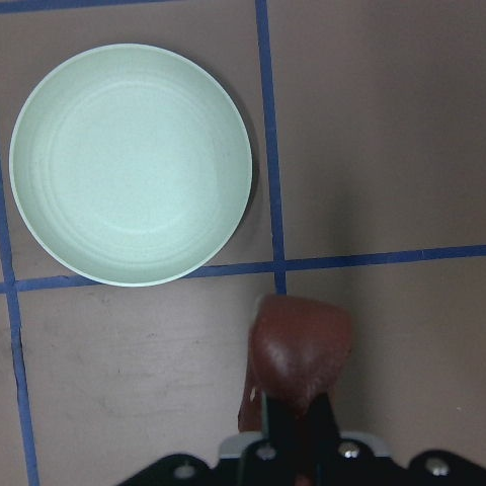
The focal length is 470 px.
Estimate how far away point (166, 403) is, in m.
0.435
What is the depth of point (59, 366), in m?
0.430
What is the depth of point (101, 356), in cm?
43.0
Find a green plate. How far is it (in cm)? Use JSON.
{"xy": [131, 156], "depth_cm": 41.0}
